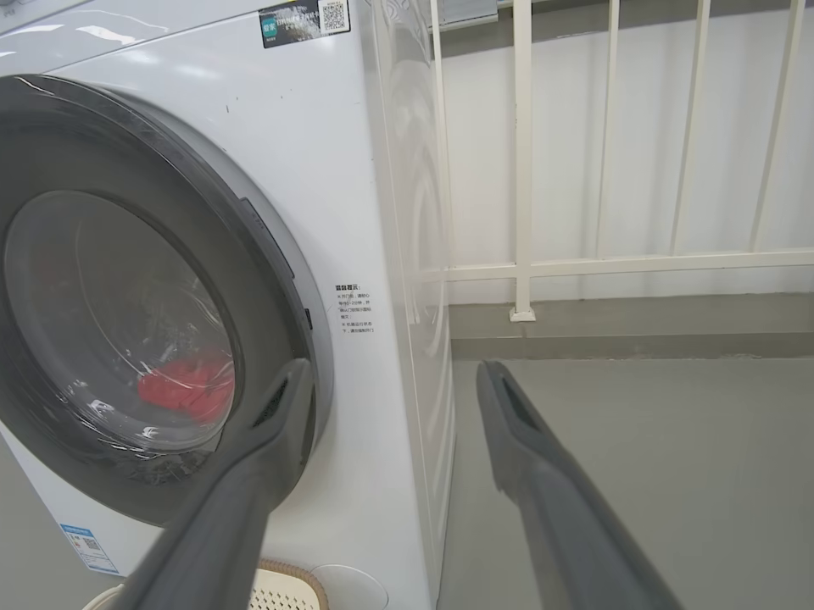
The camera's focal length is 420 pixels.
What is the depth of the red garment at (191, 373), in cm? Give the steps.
Real size ~ 7.8 cm
Opposite edges: (177, 410), (199, 354)
Size in the image = sqrt((199 - 177)**2 + (410 - 354)**2) = 60 px
Depth = focal length * real size / size in the image = 420 * 7.8 / 60 = 54.6 cm
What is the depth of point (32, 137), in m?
0.328
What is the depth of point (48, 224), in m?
0.435
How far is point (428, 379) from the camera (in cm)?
53.7
